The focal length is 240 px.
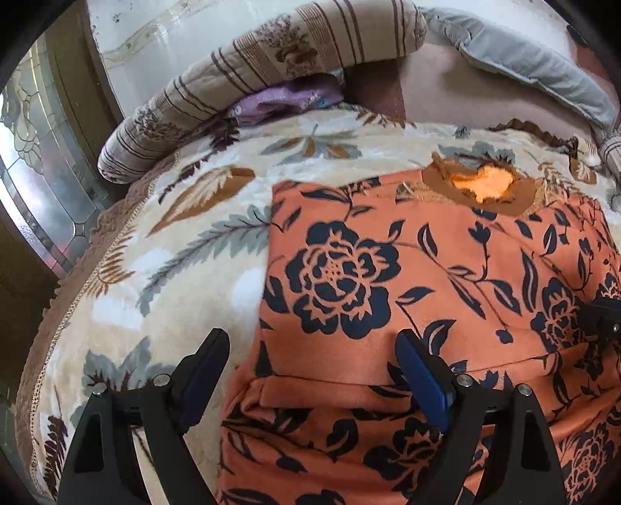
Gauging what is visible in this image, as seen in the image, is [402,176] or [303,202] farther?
[402,176]

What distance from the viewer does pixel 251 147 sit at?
0.36 meters

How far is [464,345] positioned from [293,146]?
343 mm

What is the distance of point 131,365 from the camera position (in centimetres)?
14.6

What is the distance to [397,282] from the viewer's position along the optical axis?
13.7 cm

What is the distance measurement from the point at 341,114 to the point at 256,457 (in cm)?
47.3

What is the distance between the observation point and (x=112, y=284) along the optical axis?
0.23 m

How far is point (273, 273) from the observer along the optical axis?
14.9cm

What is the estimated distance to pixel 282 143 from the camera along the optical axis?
0.35 meters

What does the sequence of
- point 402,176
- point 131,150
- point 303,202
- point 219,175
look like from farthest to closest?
point 131,150
point 219,175
point 402,176
point 303,202

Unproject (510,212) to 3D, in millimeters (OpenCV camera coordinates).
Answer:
(205, -56, 174)

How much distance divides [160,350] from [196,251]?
10.8 centimetres

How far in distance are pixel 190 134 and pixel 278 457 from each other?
21.10 inches

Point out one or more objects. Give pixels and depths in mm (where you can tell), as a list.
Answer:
- orange garment (447,279): 135 mm
- striped bolster (248,77): 282 mm
- leaf-patterned blanket (163,249): 243 mm
- grey pillow (535,74)

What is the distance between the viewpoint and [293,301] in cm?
13.8

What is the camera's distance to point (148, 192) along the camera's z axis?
0.36 meters

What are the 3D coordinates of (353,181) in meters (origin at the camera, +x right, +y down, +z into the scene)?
(0.047, -0.092, 0.241)

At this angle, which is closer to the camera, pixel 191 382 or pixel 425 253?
pixel 191 382
